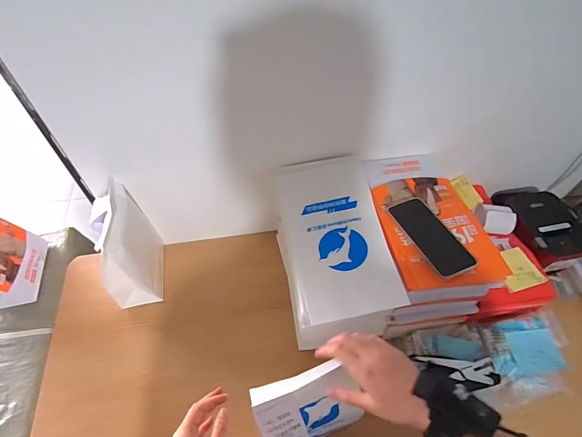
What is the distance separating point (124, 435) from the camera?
1.929 ft

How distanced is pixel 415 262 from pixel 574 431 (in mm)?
425

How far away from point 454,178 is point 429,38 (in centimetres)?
56.4

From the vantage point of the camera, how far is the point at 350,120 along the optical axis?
630mm

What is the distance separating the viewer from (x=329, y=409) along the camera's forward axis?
473 mm

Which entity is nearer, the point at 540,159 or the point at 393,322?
the point at 393,322

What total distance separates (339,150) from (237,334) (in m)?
0.41

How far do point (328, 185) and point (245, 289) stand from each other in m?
0.30

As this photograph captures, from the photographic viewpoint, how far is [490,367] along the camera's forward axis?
66.5 centimetres

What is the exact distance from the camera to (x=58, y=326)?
661mm

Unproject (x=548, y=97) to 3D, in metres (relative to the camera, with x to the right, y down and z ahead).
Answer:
(0.620, -0.294, 0.885)

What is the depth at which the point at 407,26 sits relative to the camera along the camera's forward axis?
3.736 ft

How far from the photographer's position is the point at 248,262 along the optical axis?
802 millimetres

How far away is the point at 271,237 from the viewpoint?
32.97 inches

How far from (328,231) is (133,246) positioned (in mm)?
350

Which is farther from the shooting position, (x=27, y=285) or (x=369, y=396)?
(x=27, y=285)

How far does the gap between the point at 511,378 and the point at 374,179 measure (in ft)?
1.42

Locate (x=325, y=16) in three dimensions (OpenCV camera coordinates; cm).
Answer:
(5.4, -32.4, 55.8)

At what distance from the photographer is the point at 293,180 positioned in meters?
0.64

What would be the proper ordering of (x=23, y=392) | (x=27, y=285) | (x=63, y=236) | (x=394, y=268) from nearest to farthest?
(x=394, y=268) → (x=23, y=392) → (x=27, y=285) → (x=63, y=236)

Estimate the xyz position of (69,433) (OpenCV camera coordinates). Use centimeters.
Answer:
(-38.2, 37.1, 56.9)

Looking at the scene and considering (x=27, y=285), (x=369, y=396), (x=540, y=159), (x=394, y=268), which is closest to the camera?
(x=369, y=396)

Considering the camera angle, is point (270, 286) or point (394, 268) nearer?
point (394, 268)
